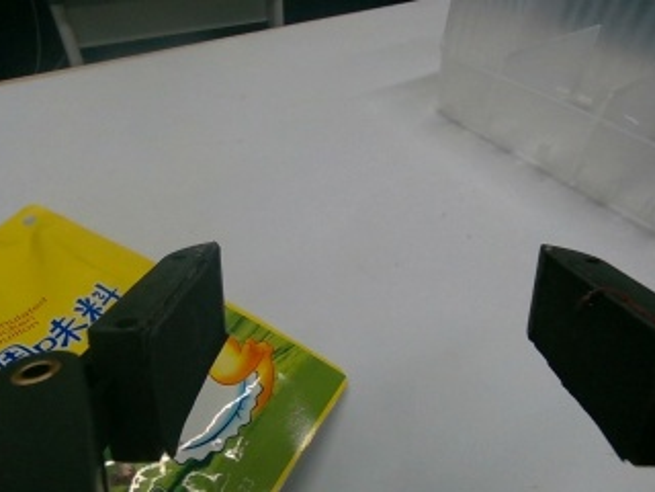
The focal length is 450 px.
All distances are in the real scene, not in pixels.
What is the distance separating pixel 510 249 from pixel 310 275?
0.118 meters

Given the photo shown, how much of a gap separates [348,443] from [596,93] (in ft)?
1.208

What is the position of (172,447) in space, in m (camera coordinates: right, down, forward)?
(-0.026, 0.034, 0.074)

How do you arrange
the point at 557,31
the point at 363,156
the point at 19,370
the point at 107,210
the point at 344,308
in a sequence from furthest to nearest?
the point at 557,31 → the point at 363,156 → the point at 107,210 → the point at 344,308 → the point at 19,370

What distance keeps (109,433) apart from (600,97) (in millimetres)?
437

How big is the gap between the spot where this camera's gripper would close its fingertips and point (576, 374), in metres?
0.049

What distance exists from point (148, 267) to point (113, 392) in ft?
0.525

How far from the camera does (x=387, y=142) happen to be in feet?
1.084

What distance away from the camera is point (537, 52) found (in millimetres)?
325

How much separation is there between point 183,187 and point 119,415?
0.230m

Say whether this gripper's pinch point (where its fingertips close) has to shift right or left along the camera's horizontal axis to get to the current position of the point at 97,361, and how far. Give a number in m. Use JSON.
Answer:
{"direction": "left", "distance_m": 0.047}

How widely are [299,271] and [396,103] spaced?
20.7 centimetres

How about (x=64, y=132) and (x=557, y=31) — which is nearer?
(x=64, y=132)

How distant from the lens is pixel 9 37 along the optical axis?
52.13 inches

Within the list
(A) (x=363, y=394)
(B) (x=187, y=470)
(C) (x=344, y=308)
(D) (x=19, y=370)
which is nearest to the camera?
(D) (x=19, y=370)

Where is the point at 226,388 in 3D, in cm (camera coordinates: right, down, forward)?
(-3.9, 5.5, 17.1)

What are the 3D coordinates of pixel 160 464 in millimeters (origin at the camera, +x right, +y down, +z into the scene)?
(-56, 74, 151)

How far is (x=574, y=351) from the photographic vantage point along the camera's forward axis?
8.4cm

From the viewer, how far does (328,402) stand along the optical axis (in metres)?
0.178

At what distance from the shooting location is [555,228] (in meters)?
0.269

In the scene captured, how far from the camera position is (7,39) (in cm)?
132.3

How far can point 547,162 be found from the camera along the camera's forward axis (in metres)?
0.305

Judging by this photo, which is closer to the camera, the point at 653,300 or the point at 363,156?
the point at 653,300

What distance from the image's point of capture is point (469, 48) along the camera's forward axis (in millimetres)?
355

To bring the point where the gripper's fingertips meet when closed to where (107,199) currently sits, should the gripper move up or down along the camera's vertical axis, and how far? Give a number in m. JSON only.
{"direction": "up", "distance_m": 0.036}

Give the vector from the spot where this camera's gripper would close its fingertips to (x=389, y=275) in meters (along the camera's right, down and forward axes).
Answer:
(0.021, 0.008, 0.123)
